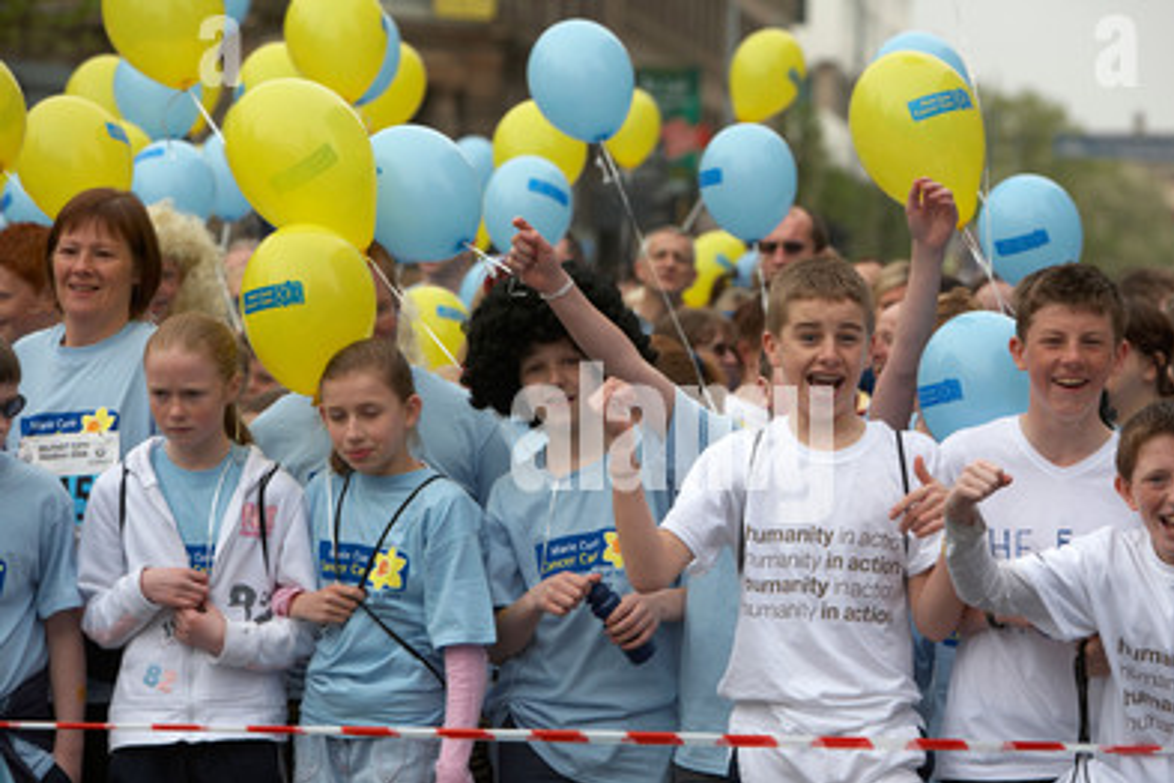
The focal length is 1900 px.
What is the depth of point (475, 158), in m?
9.789
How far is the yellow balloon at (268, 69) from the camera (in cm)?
817.2
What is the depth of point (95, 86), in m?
9.336
